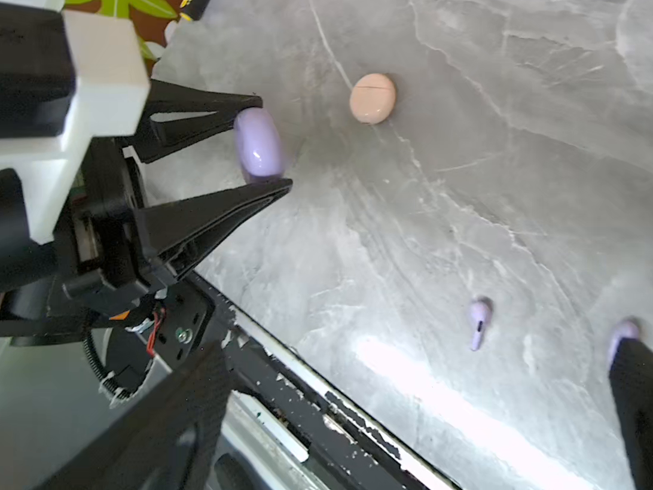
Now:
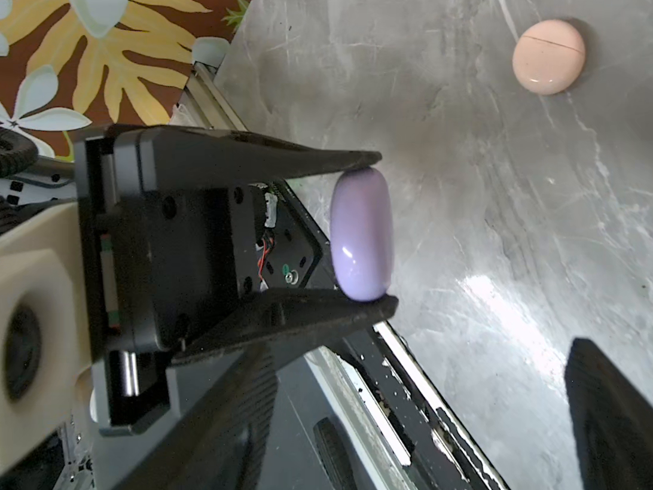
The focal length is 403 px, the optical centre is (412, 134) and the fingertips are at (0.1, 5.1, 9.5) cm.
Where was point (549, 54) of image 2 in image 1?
[372, 94]
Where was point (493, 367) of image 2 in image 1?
[364, 336]
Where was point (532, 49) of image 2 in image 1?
[361, 94]
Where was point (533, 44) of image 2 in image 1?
[361, 90]
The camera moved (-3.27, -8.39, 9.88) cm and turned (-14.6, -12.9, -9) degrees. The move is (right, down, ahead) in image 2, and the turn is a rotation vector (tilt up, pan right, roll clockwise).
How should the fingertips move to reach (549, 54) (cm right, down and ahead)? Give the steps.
Match in image 1: (372, 94)
Lens distortion: small
Corrected for the turn = (372, 94) rotated by (14.6, 12.9, 9) degrees = (479, -14)
Disparity in x = 479 - 549 = -70 px
Pixels from centre = 479 - 412 = 67 px
Depth = (focal length * move right - pixels from centre * move ahead) / disparity = (403 * (-3.27) - 67 * 9.88) / (-70) = (-1317.81 - 661.96) / (-70) = -1979.77 / (-70) = 28.3 cm
Right of the camera ≈ 9.6 cm
Down from the camera ≈ -5.3 cm
From the fingertips = (right, down, depth) - fingertips = (9.6, -5.3, 28.3) - (0.1, 5.1, 9.5) = (9.5, -10.4, 18.8) cm
If I closed now, would that point be between the fingertips? no
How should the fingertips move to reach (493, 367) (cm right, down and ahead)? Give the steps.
Match in image 1: (364, 336)
Lens distortion: small
Corrected for the turn = (364, 336) rotated by (14.6, 12.9, 9) degrees = (435, 217)
Disparity in y = 217 - 367 = -150 px
Pixels from centre = 217 - 134 = 83 px
Depth = (focal length * move down - pixels from centre * move ahead) / disparity = (403 * (-8.39) - 83 * 9.88) / (-150) = (-3381.17 - 820.04) / (-150) = -4201.21 / (-150) = 28.0 cm
Right of the camera ≈ 5.6 cm
Down from the camera ≈ 15.0 cm
From the fingertips = (right, down, depth) - fingertips = (5.6, 15.0, 28.0) - (0.1, 5.1, 9.5) = (5.5, 9.9, 18.5) cm
If I closed now, would that point be between the fingertips? no
